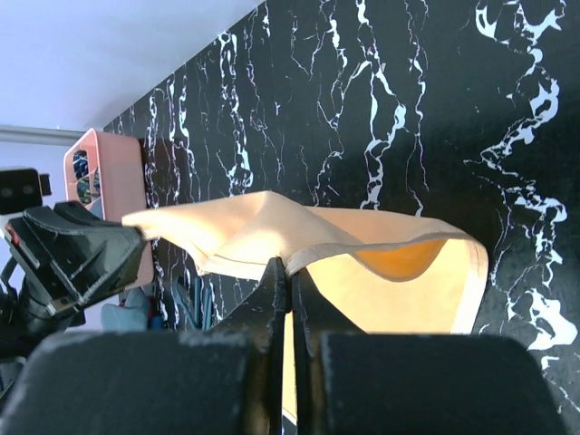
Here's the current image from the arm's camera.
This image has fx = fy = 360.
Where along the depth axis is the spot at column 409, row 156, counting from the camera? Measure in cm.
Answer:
roughly 30.6 centimeters
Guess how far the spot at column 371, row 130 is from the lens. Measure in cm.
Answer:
roughly 33.1 centimeters
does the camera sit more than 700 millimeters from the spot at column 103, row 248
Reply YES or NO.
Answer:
NO
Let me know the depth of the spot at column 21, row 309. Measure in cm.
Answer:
roughly 34.1 centimeters
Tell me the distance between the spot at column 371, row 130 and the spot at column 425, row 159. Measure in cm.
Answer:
roughly 6.1 centimeters
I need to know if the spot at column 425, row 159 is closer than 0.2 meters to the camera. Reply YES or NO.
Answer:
NO
